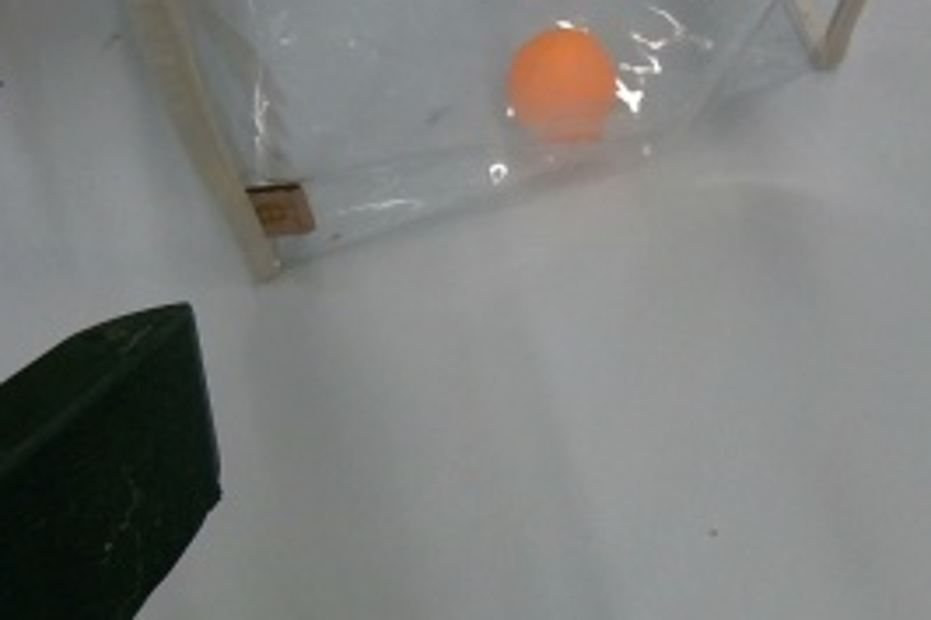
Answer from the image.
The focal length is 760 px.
Input: Any idea how wide the ping-pong ball at (565,71) is?
A) 4 cm
B) 9 cm
C) 2 cm
D) 1 cm
Output: A)
Input: Work out how far the ping-pong ball at (565,71) is from the camera's viewpoint.
A) 52 cm
B) 90 cm
C) 31 cm
Output: C)
